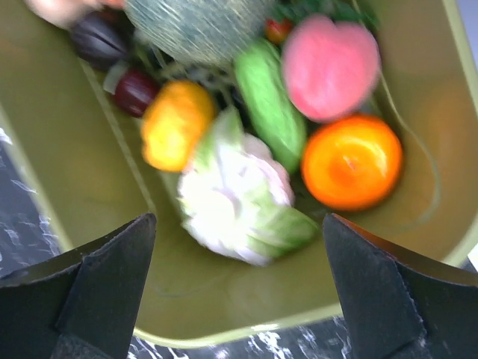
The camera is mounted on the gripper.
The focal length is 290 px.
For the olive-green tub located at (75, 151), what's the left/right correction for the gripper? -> left by 138mm
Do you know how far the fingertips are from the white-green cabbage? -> 93mm
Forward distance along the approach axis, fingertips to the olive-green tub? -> 97mm
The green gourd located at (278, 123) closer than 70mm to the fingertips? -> no
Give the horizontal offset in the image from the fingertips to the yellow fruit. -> left by 54mm
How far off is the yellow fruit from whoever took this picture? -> 266mm
